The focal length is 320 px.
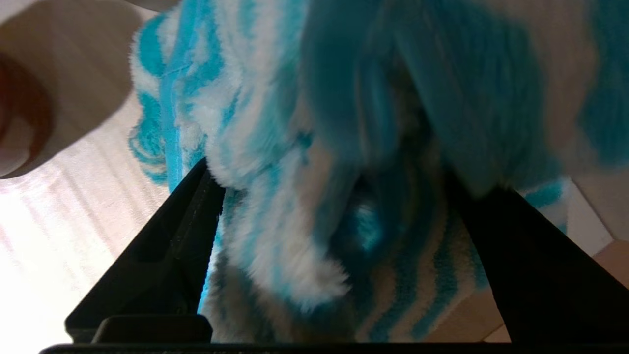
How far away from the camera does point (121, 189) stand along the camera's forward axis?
0.17m

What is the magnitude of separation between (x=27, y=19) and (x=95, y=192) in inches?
4.11

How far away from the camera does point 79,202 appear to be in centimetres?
17.3

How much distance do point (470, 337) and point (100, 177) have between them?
225 mm

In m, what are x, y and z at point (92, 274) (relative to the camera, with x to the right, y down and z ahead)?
(-0.123, 0.053, 0.173)

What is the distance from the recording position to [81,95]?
0.573 ft

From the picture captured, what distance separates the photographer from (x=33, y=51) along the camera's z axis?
175 millimetres

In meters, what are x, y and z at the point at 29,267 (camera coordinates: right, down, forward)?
(-0.157, 0.049, 0.173)

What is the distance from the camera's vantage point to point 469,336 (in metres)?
0.18

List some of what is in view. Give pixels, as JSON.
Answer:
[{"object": "cloth", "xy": [275, 206]}]

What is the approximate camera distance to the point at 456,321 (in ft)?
0.58

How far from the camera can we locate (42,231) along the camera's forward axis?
17.3 centimetres

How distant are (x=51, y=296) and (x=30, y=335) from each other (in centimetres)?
2.3

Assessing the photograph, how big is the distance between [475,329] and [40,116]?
262 mm

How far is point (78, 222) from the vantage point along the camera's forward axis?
173 mm
